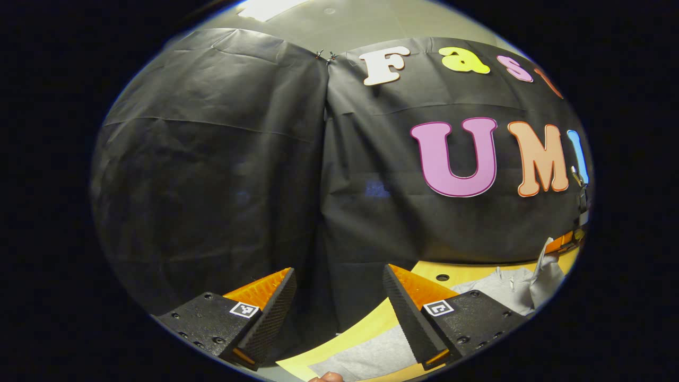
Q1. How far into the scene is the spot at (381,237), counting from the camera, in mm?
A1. Depth: 677 mm.

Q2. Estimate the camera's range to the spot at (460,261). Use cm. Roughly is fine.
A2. 52 cm.

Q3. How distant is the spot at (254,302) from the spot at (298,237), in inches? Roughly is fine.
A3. 20 in

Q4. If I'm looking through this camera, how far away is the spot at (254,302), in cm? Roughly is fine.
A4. About 7 cm.

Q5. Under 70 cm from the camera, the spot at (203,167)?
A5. yes

